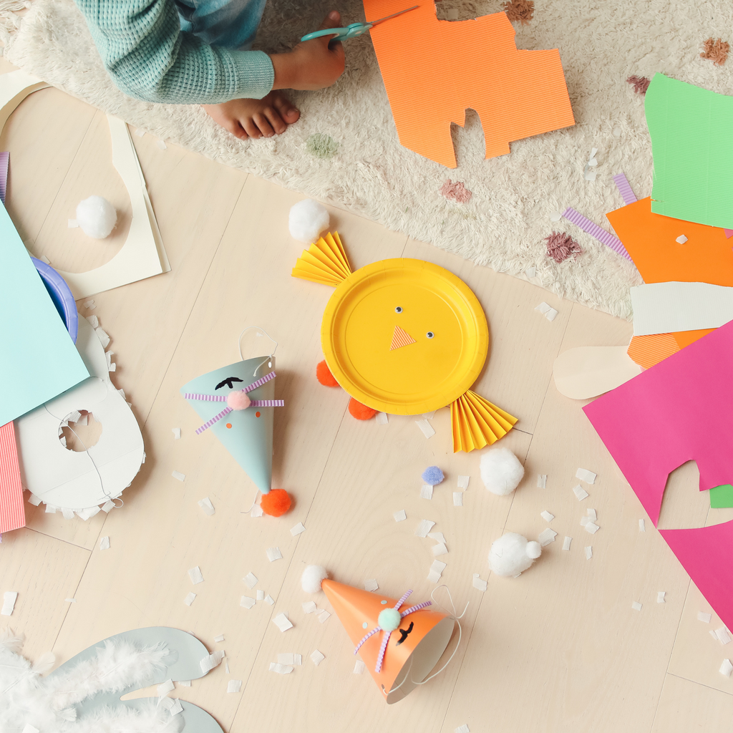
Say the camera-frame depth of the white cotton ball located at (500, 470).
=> 88.3 centimeters
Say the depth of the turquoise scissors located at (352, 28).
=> 91.3 centimeters
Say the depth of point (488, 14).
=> 95.2 centimeters
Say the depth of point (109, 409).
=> 90.1 centimeters
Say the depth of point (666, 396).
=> 89.9 centimeters
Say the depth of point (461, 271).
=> 92.9 centimeters
